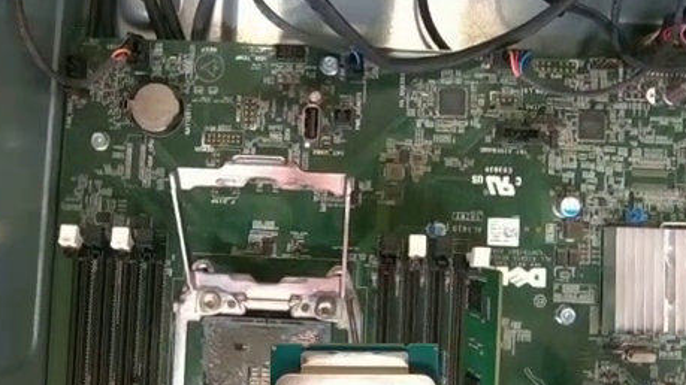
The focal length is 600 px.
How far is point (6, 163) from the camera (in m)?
0.21
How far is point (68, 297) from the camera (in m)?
0.24
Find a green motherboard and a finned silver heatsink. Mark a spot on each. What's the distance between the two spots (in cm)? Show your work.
Green motherboard: at (498, 199), depth ~ 24.4 cm
Finned silver heatsink: at (664, 273), depth ~ 22.9 cm
Offset across the image ~ 6.7 cm
Depth offset = 24.4 - 22.9 = 1.5 cm
Total distance = sqrt(offset across the image**2 + depth offset**2) = sqrt(6.7**2 + 1.5**2) = 6.9 cm
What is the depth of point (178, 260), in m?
0.24
